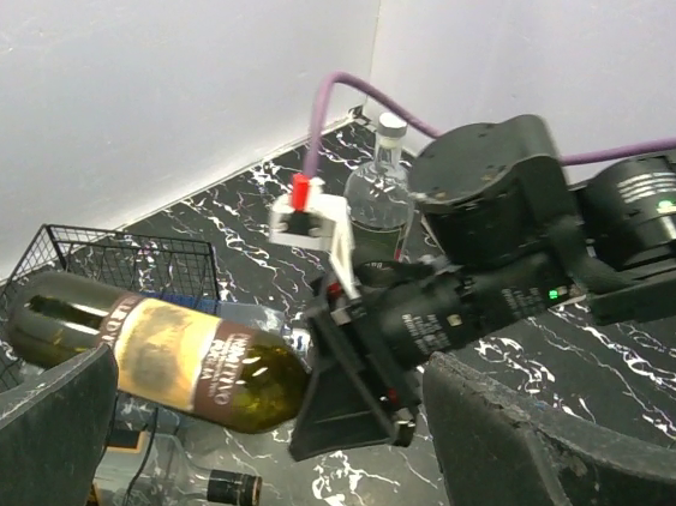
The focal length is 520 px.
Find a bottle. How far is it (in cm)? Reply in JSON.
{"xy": [217, 368], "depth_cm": 33.8}
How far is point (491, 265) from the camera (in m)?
0.28
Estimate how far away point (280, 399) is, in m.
0.35
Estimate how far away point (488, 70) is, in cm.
79.8
